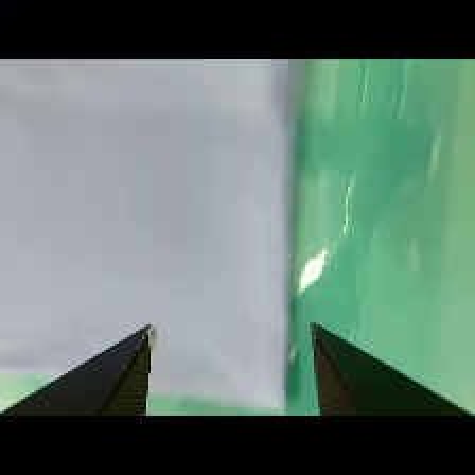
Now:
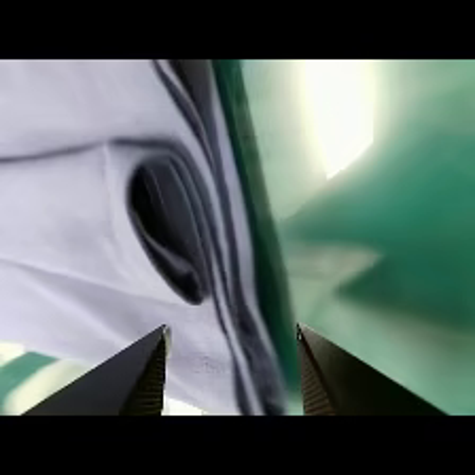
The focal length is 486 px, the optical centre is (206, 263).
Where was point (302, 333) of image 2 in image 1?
on the gripper
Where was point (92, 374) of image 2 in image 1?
on the gripper
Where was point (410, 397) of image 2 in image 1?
on the gripper
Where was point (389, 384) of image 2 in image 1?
on the gripper
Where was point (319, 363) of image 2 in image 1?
on the gripper
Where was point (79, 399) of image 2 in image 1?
on the gripper
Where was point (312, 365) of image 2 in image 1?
on the gripper
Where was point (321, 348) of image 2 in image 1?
on the gripper
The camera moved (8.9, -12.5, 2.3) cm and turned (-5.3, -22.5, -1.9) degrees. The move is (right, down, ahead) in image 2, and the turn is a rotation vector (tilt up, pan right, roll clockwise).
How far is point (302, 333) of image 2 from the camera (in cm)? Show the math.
In image 1: it moves with the camera, so can't triangulate
Depth ≈ 15.7 cm
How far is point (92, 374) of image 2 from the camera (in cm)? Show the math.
In image 1: it moves with the camera, so can't triangulate
Depth ≈ 12.6 cm
